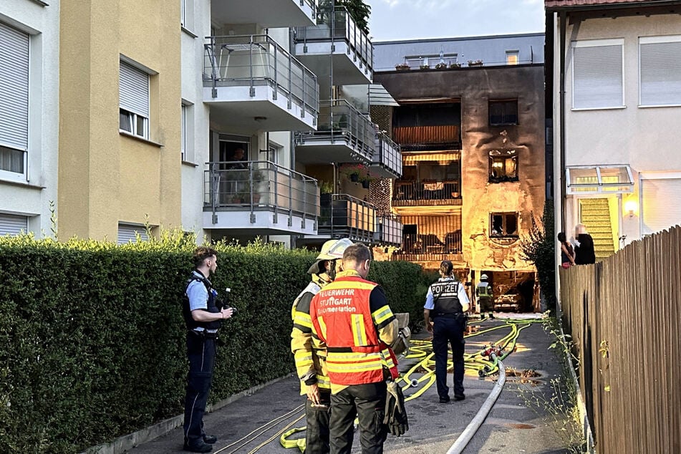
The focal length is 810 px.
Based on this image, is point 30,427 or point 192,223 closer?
point 30,427

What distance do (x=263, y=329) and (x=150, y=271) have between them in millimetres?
4226

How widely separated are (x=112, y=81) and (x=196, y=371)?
7392mm

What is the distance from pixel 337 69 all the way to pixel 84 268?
78.6 feet

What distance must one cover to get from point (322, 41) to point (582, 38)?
31.7 ft

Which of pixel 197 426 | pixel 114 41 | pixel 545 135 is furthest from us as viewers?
pixel 545 135

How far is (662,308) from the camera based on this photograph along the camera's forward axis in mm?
3512

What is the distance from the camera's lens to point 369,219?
31859mm

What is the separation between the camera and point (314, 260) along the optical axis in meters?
16.2

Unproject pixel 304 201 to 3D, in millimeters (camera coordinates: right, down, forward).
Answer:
(-997, -708, 22688)

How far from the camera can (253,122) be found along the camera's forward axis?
73.8ft

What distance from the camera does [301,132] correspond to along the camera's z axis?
26.5 metres

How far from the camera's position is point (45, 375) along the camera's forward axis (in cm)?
717

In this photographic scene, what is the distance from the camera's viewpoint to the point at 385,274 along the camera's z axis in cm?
2356

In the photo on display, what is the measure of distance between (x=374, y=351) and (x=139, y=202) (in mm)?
10177

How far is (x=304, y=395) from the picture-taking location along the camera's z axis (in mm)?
12500

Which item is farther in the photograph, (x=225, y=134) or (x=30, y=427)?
(x=225, y=134)

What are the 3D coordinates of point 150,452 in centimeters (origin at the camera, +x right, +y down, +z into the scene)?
(-204, 241, 873)

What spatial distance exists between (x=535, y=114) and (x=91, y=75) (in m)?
36.0

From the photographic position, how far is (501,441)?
9344 mm

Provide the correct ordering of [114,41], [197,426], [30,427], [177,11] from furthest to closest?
1. [177,11]
2. [114,41]
3. [197,426]
4. [30,427]

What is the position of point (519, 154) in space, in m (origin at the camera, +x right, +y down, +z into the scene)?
(10.13, -4.11, 46.12)

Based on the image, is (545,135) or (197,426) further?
(545,135)
